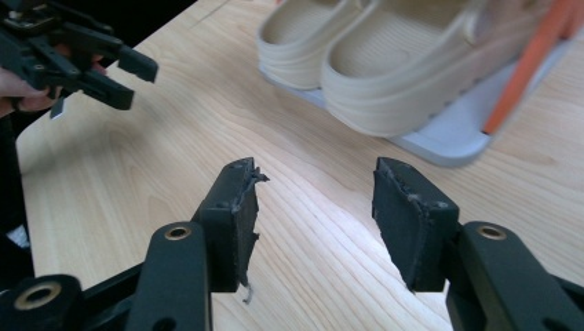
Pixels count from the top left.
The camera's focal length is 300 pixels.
[request] Depth estimate for point (x=288, y=153), please.
A: 6 inches
B: 10 inches
[reply] B
[request] Depth estimate for point (x=380, y=153), please.
A: 9 inches
B: 19 inches
C: 13 inches
[reply] A
[request] Depth estimate for point (x=72, y=144), please.
A: 16 inches
B: 7 inches
C: 2 inches
D: 3 inches
[reply] A
[request] Depth estimate for point (x=356, y=262), please.
A: 8 inches
B: 4 inches
C: 16 inches
[reply] A
[request] Depth estimate for point (x=335, y=311), please.
A: 3 inches
B: 2 inches
C: 7 inches
[reply] C
[request] Depth estimate for point (x=270, y=269), please.
A: 2 inches
B: 1 inch
C: 8 inches
D: 4 inches
[reply] C
[request] I need the actual distance from point (x=72, y=144) to point (x=335, y=311), not the on-screen one.
A: 56 inches
B: 8 inches
C: 30 inches
D: 16 inches
[reply] D
[request] Distance of point (x=288, y=153) relative to point (x=380, y=153)?
A: 2 inches
B: 6 inches
C: 3 inches
[reply] C
